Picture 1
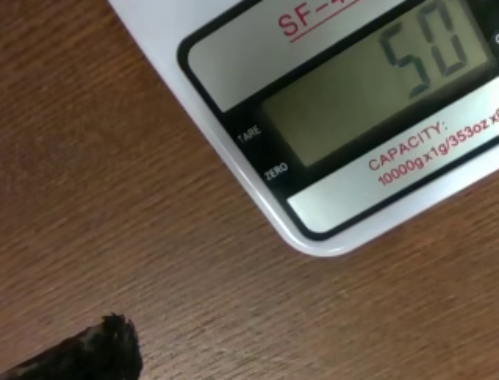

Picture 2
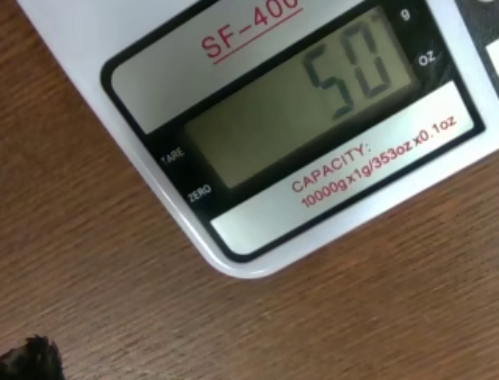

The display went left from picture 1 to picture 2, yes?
Yes
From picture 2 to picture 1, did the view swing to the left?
Yes
